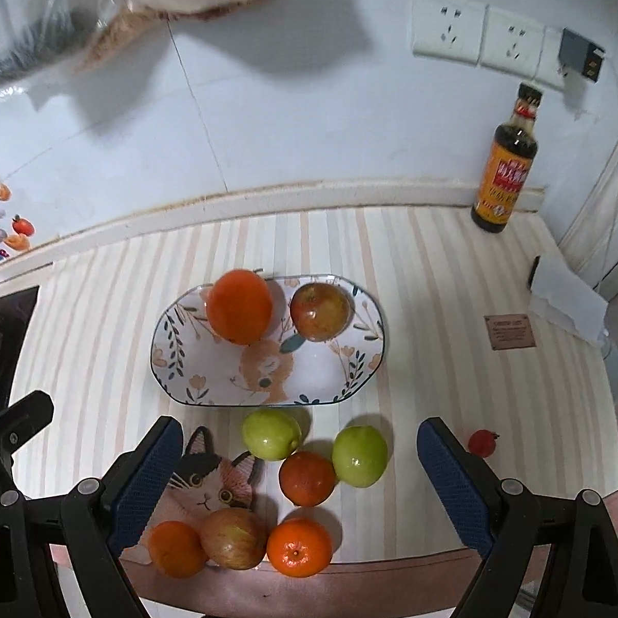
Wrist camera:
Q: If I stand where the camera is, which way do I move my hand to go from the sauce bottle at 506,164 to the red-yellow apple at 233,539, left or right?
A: left
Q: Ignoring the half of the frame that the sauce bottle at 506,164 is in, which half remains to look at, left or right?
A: left
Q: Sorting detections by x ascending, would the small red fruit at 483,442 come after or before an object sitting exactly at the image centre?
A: after
